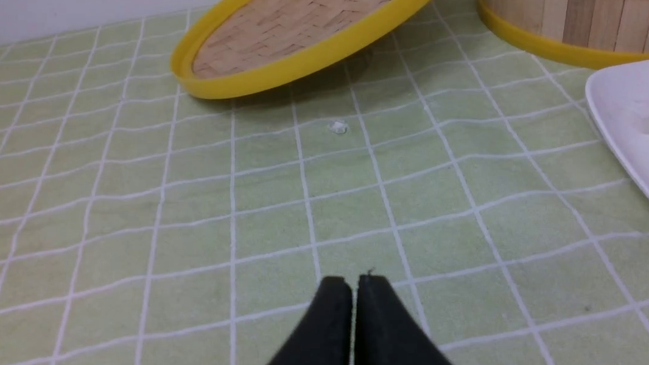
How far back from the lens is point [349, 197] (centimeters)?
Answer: Approximately 34.0 cm
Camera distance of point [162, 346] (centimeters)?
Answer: Approximately 28.6 cm
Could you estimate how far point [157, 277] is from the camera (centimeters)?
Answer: Approximately 32.1 cm
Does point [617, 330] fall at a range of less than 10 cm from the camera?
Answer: No
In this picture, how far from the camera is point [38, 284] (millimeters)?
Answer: Approximately 334 mm
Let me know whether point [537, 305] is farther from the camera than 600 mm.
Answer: No
